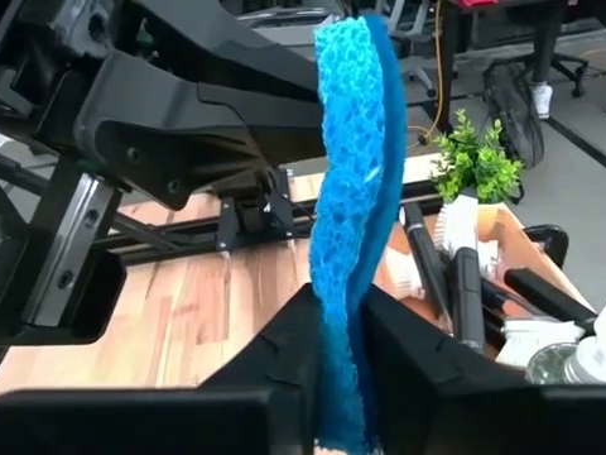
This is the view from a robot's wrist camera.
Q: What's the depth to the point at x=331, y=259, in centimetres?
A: 9.2 centimetres
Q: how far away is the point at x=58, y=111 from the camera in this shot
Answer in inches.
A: 4.6 inches
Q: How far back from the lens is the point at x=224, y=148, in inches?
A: 5.2 inches
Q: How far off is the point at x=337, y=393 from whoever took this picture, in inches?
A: 3.4 inches
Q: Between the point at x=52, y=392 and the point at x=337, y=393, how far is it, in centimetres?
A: 6.3 centimetres
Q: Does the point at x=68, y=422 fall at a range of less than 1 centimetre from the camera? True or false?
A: False
